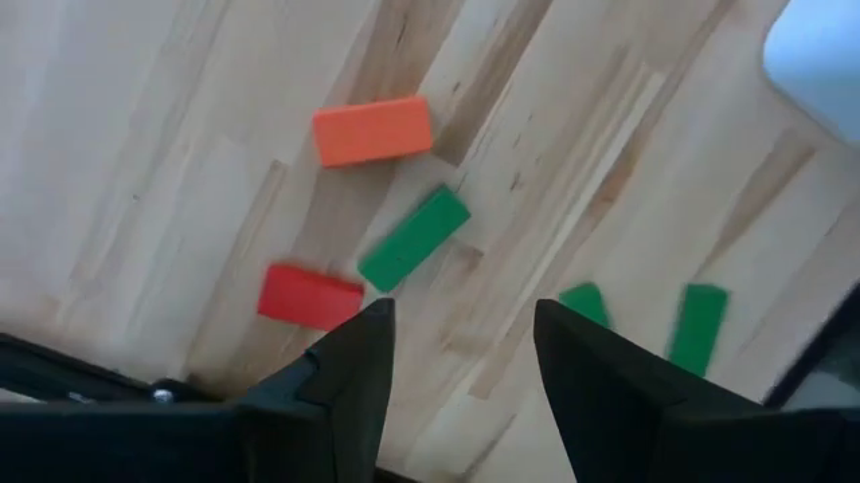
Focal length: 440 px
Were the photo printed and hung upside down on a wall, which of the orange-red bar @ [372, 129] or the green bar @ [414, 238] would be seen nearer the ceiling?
the green bar
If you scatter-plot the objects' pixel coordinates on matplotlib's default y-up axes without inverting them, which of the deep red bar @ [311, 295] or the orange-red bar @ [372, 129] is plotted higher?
the deep red bar
